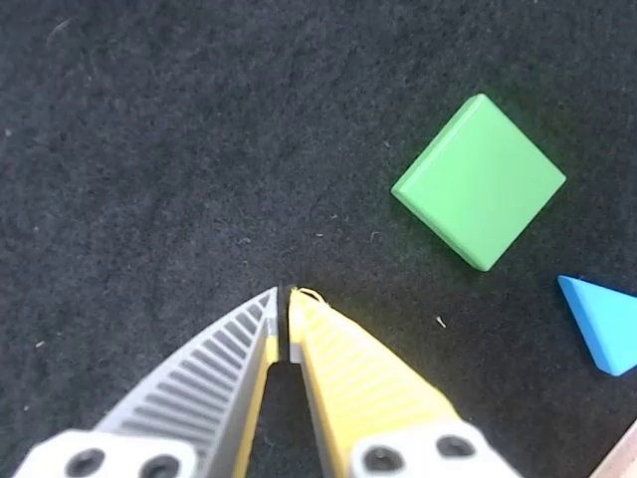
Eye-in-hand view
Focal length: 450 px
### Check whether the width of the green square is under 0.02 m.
no

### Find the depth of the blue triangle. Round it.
0.13 m

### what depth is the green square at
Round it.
0.12 m

